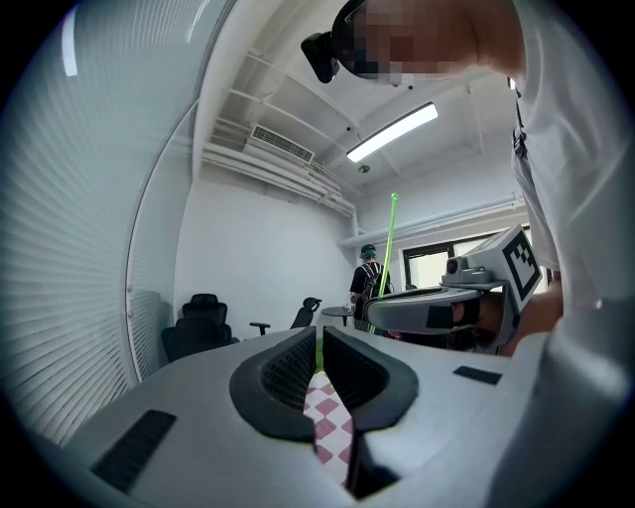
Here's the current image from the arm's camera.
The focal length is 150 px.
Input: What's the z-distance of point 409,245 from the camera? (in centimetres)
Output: 254.6
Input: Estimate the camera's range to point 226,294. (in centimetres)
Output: 166.7
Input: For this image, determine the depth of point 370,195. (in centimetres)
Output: 299.4
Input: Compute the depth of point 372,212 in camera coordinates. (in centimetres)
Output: 293.6
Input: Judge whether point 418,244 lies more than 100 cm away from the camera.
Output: Yep.
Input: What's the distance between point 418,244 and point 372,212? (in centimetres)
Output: 109.5
